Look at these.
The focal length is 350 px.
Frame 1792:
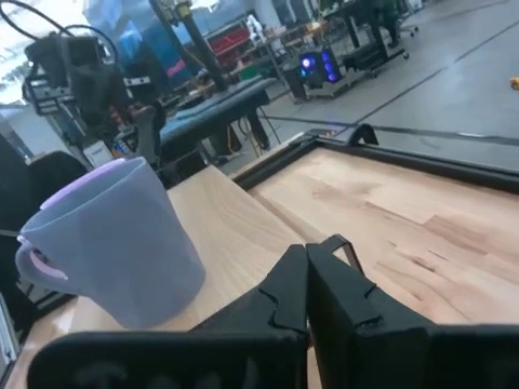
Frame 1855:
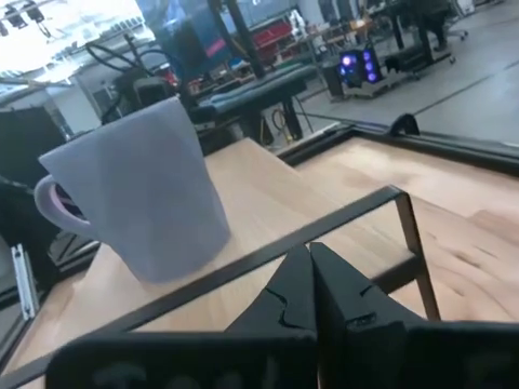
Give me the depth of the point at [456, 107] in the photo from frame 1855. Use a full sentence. Seen from the camera, the point at [456, 107] in the photo from frame 1855 lies at a depth of 309.1 cm.
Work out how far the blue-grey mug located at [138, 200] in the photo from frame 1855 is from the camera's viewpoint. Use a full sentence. The camera's distance to the blue-grey mug located at [138, 200] in the photo from frame 1855 comes out to 18.8 cm.
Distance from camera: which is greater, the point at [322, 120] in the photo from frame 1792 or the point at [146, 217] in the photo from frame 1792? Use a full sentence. Between the point at [322, 120] in the photo from frame 1792 and the point at [146, 217] in the photo from frame 1792, the greater distance from the camera belongs to the point at [322, 120] in the photo from frame 1792.
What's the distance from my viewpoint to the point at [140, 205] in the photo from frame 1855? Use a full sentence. The point at [140, 205] in the photo from frame 1855 is at a depth of 18.9 cm.
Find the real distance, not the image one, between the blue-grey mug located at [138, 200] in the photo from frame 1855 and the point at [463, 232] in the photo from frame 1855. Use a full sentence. Going straight from the blue-grey mug located at [138, 200] in the photo from frame 1855 to the point at [463, 232] in the photo from frame 1855 covers 33.6 cm.
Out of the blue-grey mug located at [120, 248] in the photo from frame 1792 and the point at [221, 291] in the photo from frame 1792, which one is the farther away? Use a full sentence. Between the blue-grey mug located at [120, 248] in the photo from frame 1792 and the point at [221, 291] in the photo from frame 1792, the object deeper in the scene is the point at [221, 291] in the photo from frame 1792.
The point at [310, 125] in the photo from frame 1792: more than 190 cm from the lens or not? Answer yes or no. yes
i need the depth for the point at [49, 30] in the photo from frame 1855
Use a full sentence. Relative to the camera, the point at [49, 30] in the photo from frame 1855 sits at a depth of 392.1 cm.
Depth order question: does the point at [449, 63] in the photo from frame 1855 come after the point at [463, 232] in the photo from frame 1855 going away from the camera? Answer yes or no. yes
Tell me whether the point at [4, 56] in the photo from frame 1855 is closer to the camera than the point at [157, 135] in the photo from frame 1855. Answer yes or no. no
